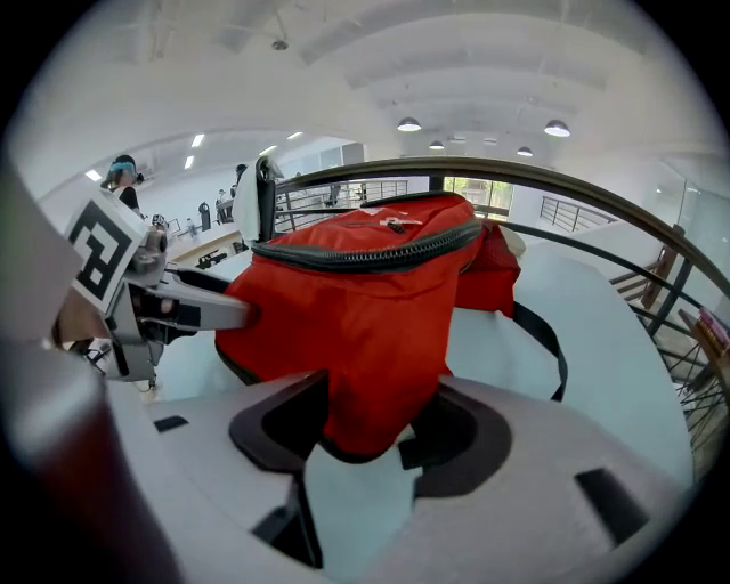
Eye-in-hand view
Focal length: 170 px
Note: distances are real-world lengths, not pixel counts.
Pixel (x=437, y=171) lies at a distance from pixel (x=504, y=203) of about 7.81 m.
From the camera's viewpoint, the closer of pixel (x=437, y=171) and pixel (x=436, y=147) is pixel (x=437, y=171).
In this image, the depth of pixel (x=446, y=151) is roughly 4.84 m.
Looking through the camera, pixel (x=375, y=196) is about 5.66 m away.
